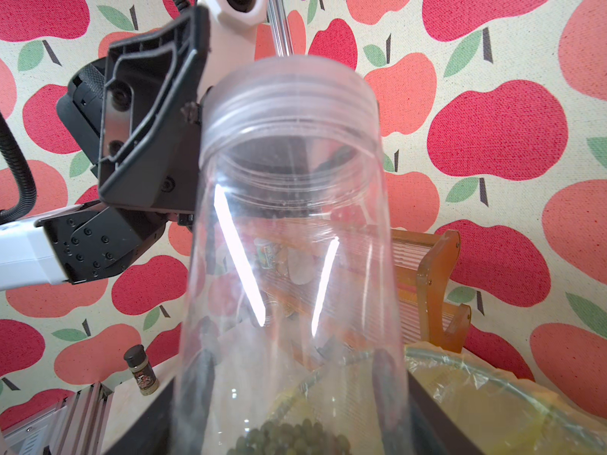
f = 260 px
What's the depth to the surface at (520, 428)? I need it in inches.
7.4
Is the surface at (439, 89) more remote from the camera than the surface at (477, 44)? (Y/N)
Y
Give me the range from the camera to the surface at (413, 156). I need it in inches.
20.5
